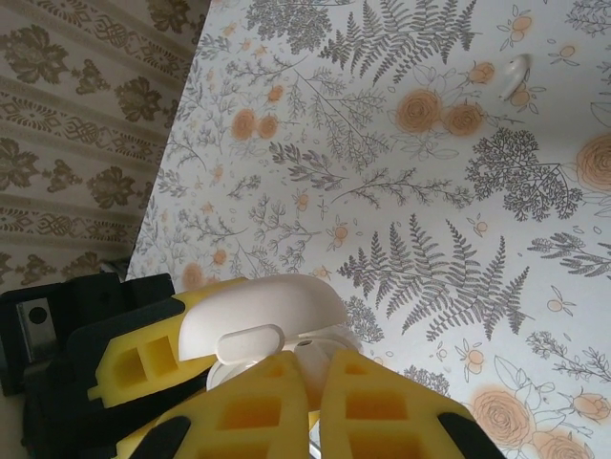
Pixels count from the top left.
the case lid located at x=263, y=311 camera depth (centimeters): 8.7
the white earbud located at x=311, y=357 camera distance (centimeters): 8.6
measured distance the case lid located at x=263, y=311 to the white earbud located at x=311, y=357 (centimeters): 1.5
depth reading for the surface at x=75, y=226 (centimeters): 55.8
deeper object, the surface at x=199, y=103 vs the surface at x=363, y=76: surface at x=199, y=103
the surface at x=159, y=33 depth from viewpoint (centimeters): 55.7
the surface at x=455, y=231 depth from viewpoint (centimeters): 30.1
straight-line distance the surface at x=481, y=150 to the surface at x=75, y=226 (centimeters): 55.8
